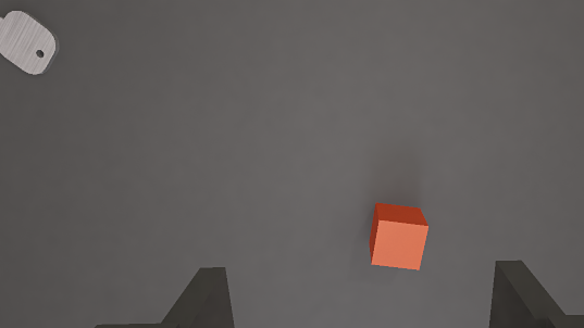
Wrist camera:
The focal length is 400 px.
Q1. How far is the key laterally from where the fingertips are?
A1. left: 0.169 m

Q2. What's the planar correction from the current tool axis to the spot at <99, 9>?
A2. left: 0.131 m / up: 0.085 m

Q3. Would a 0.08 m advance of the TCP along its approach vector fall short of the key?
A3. yes

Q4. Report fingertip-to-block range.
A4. about 0.110 m

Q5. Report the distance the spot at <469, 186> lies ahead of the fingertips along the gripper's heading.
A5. about 0.132 m

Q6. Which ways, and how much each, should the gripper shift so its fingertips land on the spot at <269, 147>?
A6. left: 0.050 m / up: 0.013 m / forward: 0.130 m

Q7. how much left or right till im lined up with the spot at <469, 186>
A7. right: 0.066 m

